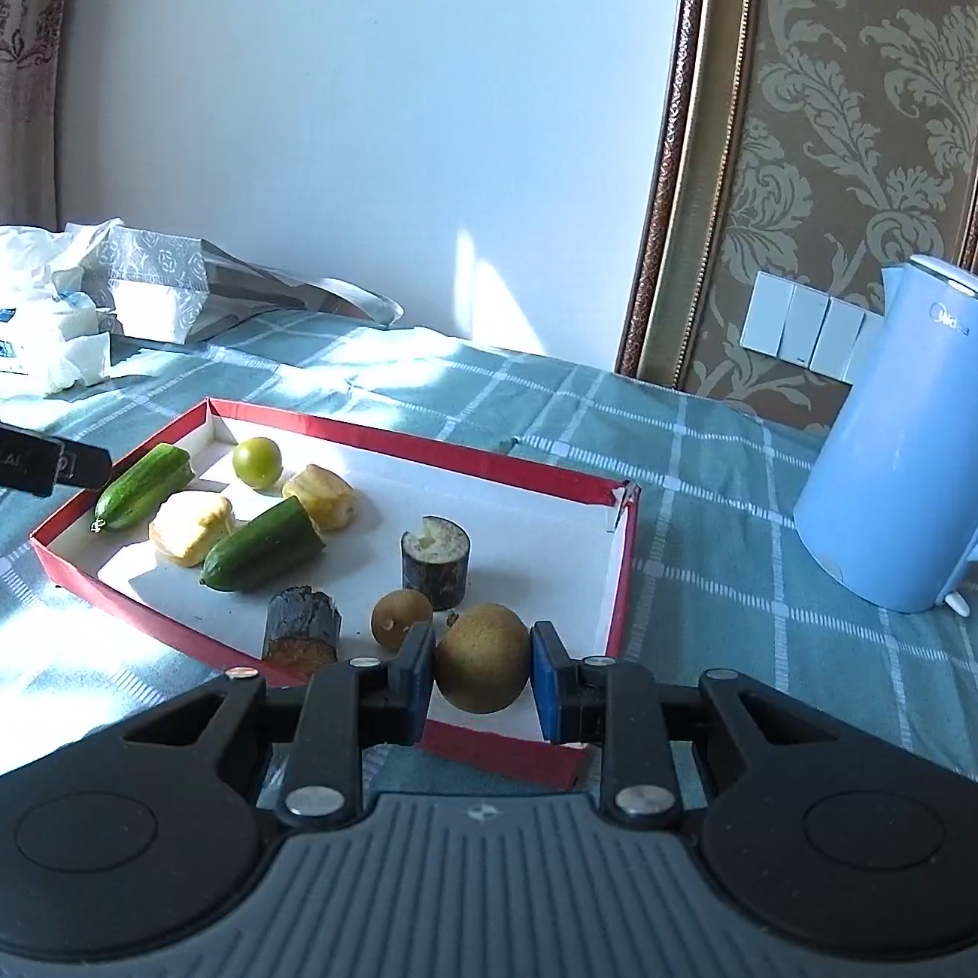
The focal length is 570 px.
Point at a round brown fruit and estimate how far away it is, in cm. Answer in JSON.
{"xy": [483, 657], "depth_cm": 12.6}
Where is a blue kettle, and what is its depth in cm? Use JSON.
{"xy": [938, 444], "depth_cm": 27.3}
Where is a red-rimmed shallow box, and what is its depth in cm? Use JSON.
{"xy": [626, 557], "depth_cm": 29.2}
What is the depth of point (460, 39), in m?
0.54
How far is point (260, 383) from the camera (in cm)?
48.6
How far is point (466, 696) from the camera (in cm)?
12.6
